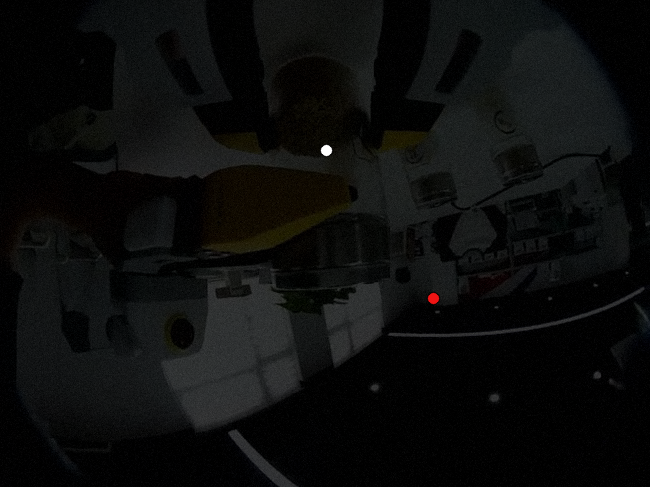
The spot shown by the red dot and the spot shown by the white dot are 5819 mm apart.
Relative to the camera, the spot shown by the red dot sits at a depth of 4862 mm.
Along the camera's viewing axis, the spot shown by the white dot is 82 mm out.
